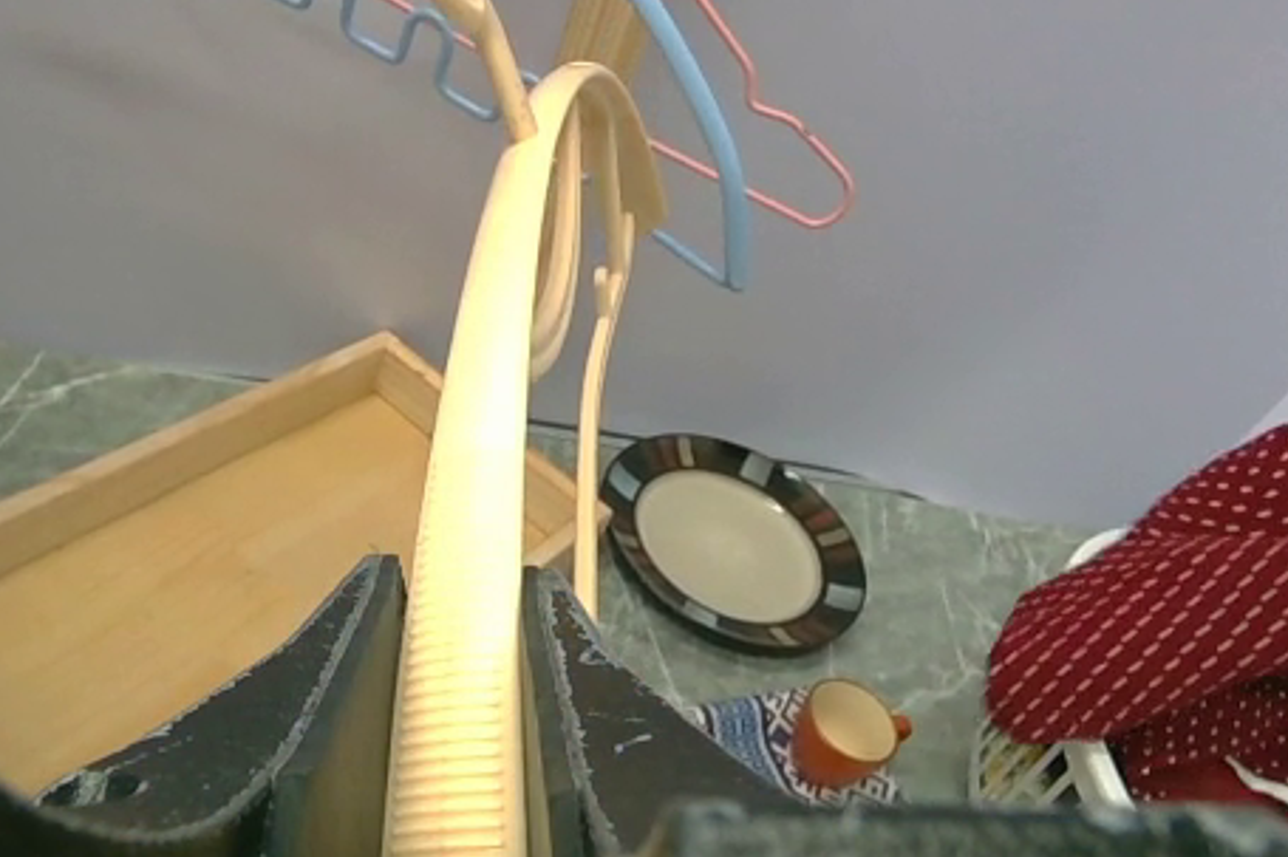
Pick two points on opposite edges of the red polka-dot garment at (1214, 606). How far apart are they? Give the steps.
Real span ≈ 18.7 cm
Opposite edges: (1203, 766), (1226, 455)
Apparent span = √((1226 − 1203)² + (766 − 455)²) = 312 px
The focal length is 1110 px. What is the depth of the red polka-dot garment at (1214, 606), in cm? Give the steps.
Distance = focal length × real span / apparent span = 1110 × 18.7 / 312 = 66.5 cm
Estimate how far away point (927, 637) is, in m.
0.888
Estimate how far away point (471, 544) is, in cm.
13.7
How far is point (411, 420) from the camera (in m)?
0.876
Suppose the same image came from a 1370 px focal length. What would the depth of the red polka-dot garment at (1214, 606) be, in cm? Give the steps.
Distance = focal length × real span / apparent span = 1370 × 18.7 / 312 = 82.1 cm
